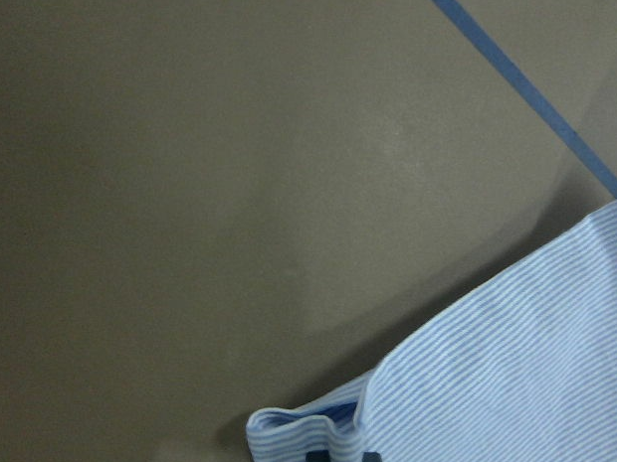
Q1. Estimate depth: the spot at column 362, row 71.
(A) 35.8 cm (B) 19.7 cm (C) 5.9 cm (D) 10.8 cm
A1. B

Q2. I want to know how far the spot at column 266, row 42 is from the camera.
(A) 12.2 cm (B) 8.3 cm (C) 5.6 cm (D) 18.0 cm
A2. D

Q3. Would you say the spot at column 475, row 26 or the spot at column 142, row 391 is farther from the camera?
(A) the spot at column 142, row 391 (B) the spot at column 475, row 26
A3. B

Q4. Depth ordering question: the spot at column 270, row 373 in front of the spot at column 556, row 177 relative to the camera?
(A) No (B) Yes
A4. B

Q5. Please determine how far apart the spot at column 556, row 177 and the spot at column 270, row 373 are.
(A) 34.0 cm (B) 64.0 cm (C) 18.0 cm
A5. C

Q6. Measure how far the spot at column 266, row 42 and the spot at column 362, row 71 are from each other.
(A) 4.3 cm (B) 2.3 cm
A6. A

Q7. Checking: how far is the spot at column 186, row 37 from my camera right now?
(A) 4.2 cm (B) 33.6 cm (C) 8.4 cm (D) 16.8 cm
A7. D

